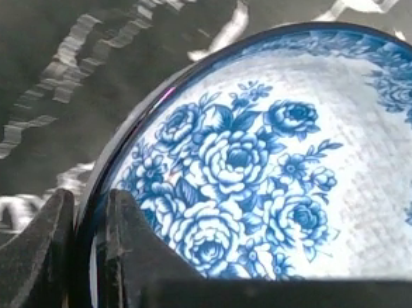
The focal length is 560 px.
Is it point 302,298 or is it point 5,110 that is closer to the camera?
point 302,298

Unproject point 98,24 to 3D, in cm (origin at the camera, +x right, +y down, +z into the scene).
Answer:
(-4.9, -6.0, 25.0)

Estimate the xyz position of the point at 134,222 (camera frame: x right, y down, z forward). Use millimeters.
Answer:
(-15, 14, 113)

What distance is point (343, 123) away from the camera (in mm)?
170

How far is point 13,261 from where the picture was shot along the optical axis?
0.293 ft

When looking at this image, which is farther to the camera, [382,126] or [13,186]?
[13,186]

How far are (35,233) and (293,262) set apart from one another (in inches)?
3.89

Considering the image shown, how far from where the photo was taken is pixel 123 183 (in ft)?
0.47

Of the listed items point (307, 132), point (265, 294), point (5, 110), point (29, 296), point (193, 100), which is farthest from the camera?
point (5, 110)

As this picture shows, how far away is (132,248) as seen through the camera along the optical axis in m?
0.10

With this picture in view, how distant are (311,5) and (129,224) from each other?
0.542 feet

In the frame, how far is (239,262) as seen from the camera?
17.3 cm

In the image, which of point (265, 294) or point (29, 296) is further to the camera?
point (29, 296)

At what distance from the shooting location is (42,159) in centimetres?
25.7

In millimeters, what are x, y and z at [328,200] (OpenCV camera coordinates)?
(37, 14, 179)

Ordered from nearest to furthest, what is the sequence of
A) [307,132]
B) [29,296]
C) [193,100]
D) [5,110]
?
[29,296] → [193,100] → [307,132] → [5,110]

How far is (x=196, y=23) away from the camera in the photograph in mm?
247

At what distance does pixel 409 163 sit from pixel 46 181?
0.16 metres

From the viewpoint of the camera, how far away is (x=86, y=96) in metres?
0.25

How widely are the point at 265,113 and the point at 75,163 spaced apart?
0.12 meters

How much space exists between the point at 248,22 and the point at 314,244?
0.11m

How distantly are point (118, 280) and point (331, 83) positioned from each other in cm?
9.5

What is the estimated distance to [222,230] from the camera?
6.64 inches
